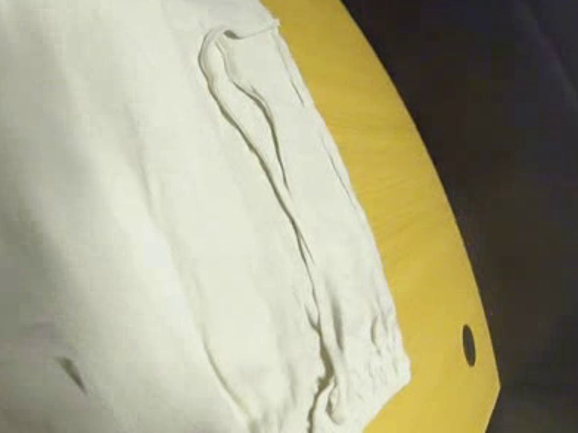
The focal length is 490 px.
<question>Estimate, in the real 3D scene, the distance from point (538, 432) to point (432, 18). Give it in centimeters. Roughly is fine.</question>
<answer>It comes to 72 centimeters.</answer>
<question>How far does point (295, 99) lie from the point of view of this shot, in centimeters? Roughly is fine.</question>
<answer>34 centimeters.</answer>
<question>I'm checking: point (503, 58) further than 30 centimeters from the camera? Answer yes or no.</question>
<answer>Yes</answer>
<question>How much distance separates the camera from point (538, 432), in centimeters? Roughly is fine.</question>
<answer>63 centimeters or so.</answer>
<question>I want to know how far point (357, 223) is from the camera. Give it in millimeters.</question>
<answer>I'd estimate 345 millimeters.</answer>
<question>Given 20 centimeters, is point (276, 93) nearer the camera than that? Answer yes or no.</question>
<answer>No</answer>
